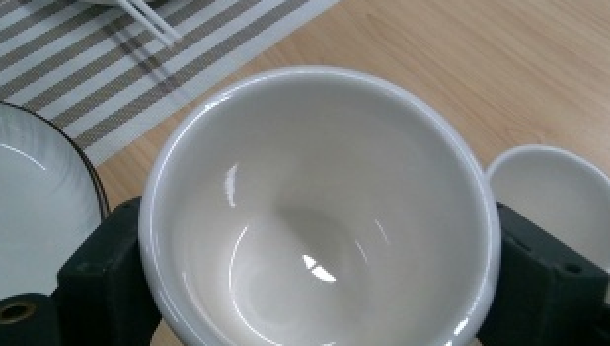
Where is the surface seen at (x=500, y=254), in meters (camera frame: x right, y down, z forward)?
(0.031, 0.013, 0.071)

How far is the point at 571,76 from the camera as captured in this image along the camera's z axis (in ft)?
1.022

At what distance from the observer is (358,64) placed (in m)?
0.301

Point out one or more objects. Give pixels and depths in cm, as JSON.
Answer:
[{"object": "white cup", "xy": [318, 236], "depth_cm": 9.3}]

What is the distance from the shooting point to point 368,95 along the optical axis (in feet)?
0.259

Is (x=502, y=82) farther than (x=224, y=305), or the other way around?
(x=502, y=82)

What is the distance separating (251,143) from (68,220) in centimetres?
17.5

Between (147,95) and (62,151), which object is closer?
(62,151)

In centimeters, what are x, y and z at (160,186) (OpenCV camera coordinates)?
(-2.4, 0.2, 6.9)

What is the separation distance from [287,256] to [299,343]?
0.70 inches

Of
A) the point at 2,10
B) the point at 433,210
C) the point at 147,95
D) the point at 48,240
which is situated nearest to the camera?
the point at 433,210

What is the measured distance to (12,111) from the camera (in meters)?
0.216

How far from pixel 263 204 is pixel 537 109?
263 millimetres

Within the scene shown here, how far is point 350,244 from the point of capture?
0.091 m

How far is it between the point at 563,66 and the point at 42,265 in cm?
35.2

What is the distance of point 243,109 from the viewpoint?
0.256 feet

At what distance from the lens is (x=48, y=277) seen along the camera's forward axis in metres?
0.202

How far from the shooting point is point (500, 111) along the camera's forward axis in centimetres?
29.3
